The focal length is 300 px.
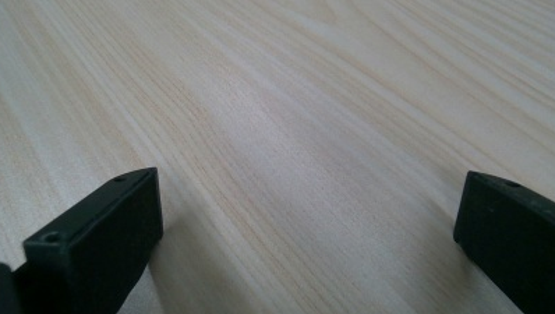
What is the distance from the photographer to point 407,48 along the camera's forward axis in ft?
0.44

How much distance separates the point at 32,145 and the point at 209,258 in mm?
81

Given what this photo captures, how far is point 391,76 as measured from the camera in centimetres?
12.6

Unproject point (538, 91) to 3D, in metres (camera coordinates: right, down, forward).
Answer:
(0.106, -0.027, 0.122)

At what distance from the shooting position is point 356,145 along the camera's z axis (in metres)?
0.11

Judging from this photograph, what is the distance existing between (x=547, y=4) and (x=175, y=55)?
178 millimetres

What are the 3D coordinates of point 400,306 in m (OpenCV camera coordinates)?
(0.035, 0.043, 0.087)

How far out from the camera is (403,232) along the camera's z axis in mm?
96

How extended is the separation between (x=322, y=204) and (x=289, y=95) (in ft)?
0.15

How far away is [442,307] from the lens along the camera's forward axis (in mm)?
86

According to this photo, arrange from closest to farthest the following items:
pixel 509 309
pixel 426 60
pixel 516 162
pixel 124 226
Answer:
1. pixel 124 226
2. pixel 509 309
3. pixel 516 162
4. pixel 426 60

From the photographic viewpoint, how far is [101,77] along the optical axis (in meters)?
0.13

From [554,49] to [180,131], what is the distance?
16.4cm

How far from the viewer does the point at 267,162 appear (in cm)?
10.8

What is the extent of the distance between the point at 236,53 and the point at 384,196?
0.278ft

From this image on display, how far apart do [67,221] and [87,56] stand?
107 mm

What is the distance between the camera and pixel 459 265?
0.301 feet

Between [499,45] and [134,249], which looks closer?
[134,249]

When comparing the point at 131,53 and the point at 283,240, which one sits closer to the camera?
the point at 283,240

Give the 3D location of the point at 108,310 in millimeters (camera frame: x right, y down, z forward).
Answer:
(-34, 31, 61)

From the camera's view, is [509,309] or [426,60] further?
[426,60]

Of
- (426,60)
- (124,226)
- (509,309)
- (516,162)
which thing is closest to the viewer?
(124,226)

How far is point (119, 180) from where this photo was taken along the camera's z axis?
7.3 centimetres
